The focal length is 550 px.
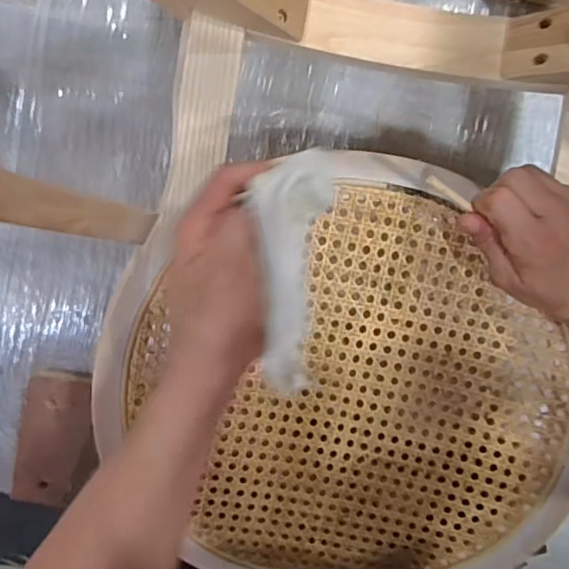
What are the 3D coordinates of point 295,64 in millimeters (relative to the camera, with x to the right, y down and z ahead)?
(12, -230, 571)

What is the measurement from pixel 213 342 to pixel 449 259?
261 mm

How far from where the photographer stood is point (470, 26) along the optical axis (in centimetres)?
47.9

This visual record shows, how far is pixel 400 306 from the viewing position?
498 mm

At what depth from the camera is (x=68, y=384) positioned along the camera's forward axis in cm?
57.5

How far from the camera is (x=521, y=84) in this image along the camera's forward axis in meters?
0.468

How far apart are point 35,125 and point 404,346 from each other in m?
0.437

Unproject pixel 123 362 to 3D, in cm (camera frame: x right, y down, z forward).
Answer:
(-13.8, 6.7, 47.2)

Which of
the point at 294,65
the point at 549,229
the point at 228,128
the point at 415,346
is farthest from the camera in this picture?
the point at 294,65

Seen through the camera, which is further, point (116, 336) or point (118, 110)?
point (118, 110)

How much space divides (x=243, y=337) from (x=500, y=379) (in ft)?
0.938

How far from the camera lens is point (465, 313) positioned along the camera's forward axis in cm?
49.6

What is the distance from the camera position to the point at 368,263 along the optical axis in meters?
0.493

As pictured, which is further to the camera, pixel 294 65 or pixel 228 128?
pixel 294 65

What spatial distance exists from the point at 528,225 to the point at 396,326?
0.501 feet

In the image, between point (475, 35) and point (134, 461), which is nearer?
point (134, 461)

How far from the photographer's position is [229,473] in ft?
1.722

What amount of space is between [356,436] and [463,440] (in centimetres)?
9.9

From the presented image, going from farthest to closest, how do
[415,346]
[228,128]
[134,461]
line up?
[415,346] → [228,128] → [134,461]

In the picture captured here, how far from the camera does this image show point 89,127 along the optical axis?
574 mm

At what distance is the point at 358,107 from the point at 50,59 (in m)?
0.325

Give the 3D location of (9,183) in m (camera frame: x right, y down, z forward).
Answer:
(-0.150, -0.055, 0.299)

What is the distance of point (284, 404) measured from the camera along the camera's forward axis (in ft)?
1.677
